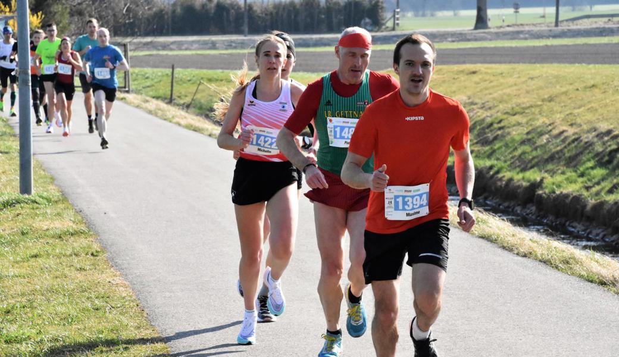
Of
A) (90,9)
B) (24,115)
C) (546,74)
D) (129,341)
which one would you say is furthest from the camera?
(90,9)

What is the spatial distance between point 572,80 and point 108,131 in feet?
36.9

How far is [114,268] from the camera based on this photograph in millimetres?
7543

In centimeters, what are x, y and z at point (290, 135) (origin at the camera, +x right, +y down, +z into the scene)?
(-12, -26, 526)

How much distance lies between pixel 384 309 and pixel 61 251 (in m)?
4.39

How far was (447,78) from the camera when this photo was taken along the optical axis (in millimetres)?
27656

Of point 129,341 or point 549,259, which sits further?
point 549,259

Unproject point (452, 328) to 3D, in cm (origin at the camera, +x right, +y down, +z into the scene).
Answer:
(97, 102, 596)

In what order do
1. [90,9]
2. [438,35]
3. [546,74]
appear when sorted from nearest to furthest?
[546,74]
[90,9]
[438,35]

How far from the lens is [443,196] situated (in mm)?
4641

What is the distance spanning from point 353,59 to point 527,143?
43.9 feet

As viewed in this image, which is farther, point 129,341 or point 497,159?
point 497,159

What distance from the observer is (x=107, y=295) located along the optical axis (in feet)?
21.7

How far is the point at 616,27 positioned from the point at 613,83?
44.2 metres

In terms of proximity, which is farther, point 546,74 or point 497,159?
point 546,74

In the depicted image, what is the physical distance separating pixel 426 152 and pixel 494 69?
23.6m

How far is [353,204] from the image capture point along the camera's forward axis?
17.5 feet

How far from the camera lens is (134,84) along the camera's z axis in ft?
119

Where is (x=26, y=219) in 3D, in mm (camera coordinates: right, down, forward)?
(-3073, 449, 9508)

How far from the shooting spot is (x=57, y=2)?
3859 centimetres

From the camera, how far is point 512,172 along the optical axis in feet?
55.3

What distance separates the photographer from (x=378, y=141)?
454cm

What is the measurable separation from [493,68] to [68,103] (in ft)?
49.6
